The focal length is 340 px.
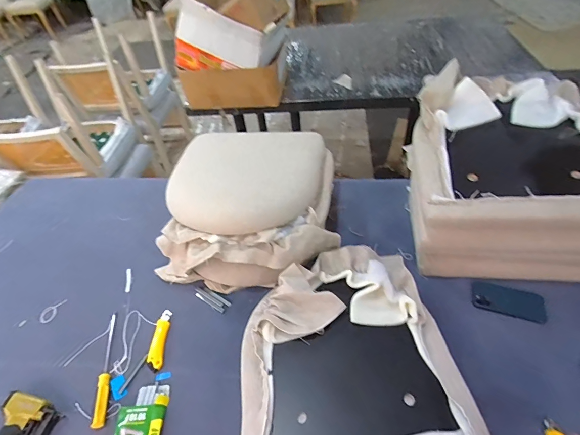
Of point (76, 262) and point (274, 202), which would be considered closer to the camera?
point (274, 202)

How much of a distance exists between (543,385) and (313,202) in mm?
666

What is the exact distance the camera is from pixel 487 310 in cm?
84.0

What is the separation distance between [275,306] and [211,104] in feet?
4.254

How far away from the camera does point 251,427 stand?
26.58 inches

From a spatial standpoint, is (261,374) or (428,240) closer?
(261,374)

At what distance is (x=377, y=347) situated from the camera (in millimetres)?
768

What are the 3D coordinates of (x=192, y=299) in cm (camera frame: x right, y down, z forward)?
(-27.8, 23.5, 97.4)

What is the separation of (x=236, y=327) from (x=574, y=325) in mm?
829

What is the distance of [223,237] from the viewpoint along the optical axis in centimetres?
91.1

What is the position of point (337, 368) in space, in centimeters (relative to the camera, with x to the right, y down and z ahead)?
(10.4, 33.0, 74.4)

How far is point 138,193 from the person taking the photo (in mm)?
1319

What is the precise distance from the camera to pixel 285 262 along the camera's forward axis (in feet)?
2.928

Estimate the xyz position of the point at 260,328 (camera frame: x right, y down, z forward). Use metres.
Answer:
(-0.068, 0.255, 0.785)

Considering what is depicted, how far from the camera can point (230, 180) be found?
2.993 ft

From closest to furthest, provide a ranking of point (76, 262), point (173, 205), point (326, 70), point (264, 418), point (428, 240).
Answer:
point (264, 418)
point (428, 240)
point (173, 205)
point (76, 262)
point (326, 70)

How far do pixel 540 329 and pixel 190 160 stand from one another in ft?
3.340

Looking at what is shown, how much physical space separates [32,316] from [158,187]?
0.575 m

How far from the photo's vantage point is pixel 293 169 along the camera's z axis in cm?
94.7

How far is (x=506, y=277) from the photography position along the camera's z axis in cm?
88.0

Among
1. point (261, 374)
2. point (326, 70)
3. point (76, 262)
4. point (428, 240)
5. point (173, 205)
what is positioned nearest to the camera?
point (261, 374)

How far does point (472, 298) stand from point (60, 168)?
1965 mm

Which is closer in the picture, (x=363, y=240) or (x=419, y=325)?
(x=419, y=325)
